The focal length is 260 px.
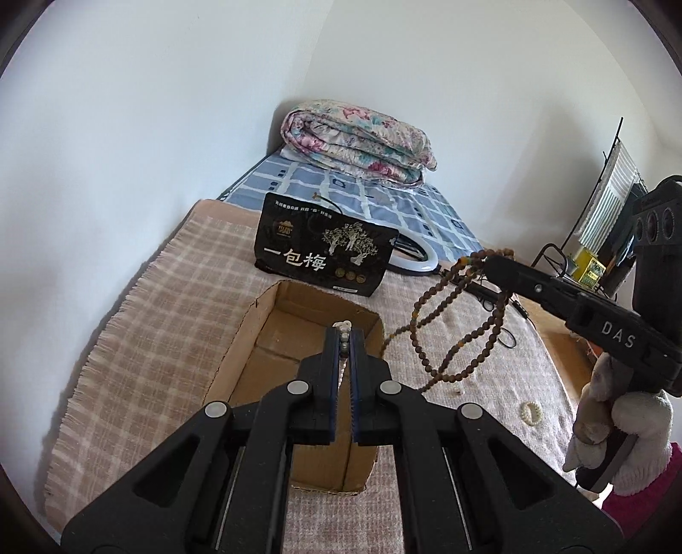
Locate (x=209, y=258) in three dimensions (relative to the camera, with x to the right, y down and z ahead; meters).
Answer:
(-0.245, -0.018, 0.447)

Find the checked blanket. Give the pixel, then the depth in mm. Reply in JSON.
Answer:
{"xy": [141, 324], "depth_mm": 290}

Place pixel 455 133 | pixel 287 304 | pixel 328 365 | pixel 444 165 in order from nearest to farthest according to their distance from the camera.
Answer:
pixel 328 365 < pixel 287 304 < pixel 455 133 < pixel 444 165

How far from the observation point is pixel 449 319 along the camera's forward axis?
528 mm

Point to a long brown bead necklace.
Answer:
(452,324)

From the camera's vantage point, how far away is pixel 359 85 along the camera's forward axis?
1305 millimetres

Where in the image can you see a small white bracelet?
[531,412]

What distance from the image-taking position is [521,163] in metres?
1.521

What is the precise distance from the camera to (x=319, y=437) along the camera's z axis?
65 millimetres

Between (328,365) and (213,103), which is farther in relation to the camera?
(213,103)

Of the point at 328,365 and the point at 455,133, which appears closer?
the point at 328,365

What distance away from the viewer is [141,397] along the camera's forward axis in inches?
8.64

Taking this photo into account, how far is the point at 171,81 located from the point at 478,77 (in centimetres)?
176.7

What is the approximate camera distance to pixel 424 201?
4.166 ft

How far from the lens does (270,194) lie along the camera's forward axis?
40.8cm

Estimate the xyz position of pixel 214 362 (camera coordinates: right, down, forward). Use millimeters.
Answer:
(-165, 122, 298)

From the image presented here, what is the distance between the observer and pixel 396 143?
106.7cm

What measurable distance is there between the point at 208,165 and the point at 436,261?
2.086ft

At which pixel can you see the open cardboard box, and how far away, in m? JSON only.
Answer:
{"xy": [239, 341], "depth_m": 0.283}

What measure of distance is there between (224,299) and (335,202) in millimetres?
568

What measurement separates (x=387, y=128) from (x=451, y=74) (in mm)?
796
